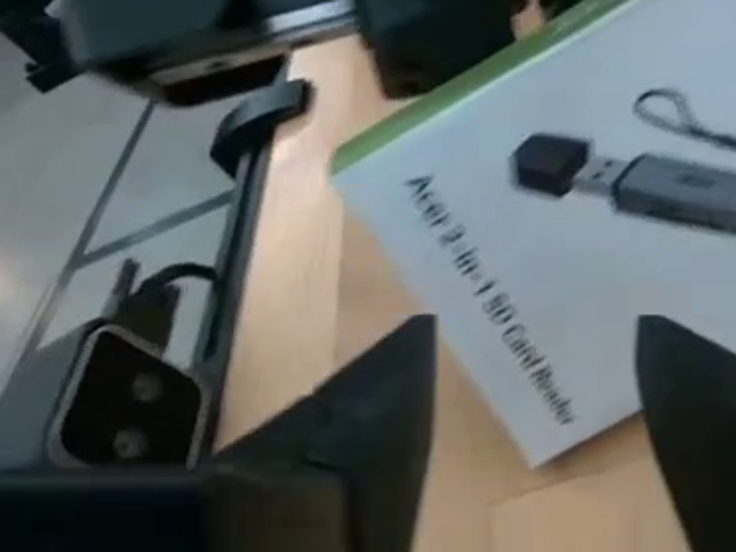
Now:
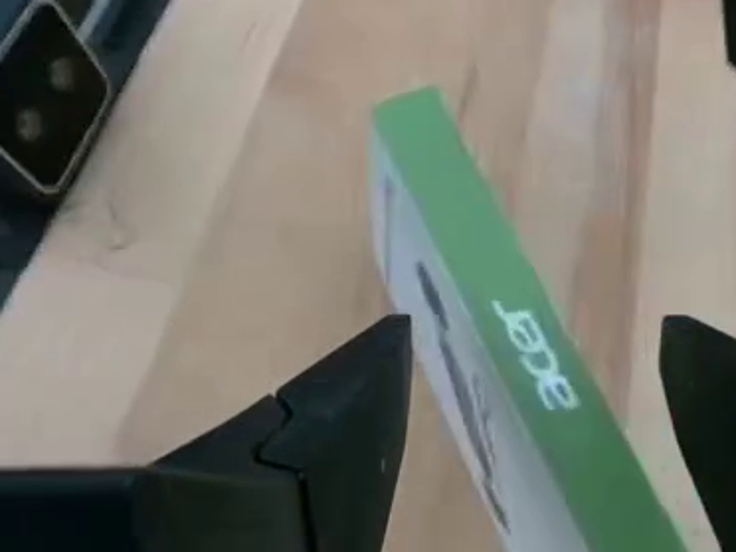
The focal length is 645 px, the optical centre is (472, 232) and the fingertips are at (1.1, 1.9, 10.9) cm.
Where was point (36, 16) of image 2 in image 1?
[98, 343]
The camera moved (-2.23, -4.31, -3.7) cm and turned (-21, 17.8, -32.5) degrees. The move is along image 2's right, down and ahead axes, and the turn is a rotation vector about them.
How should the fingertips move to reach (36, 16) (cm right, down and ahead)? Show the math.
In image 1: (98, 343)
Lens distortion: small
With the camera's turn undone = (98, 343) rotated by (21, -17.8, 32.5) degrees = (-204, -268)
Shift in y = -268 - 16 = -284 px
Pixels from centre = -268 - 232 = -500 px
Depth = (focal length * move down - pixels from centre * move ahead) / shift = (645 * (-4.31) - (-500) * (-3.7)) / (-284) = (-2779.95 - 1850) / (-284) = -4629.95 / (-284) = 16.3 cm
Right of the camera = (x - centre x) * depth / focal length = (36 - 472) * 16.3 / 645 = -11.0 cm
Down from the camera = (y - centre y) * depth / focal length = (16 - 232) * 16.3 / 645 = -5.5 cm
Offset = (right, down, depth) - fingertips = (-11.0, -5.5, 16.3) - (1.1, 1.9, 10.9) = (-12.1, -7.4, 5.4) cm
If I closed now, would that point be between the fingertips? no
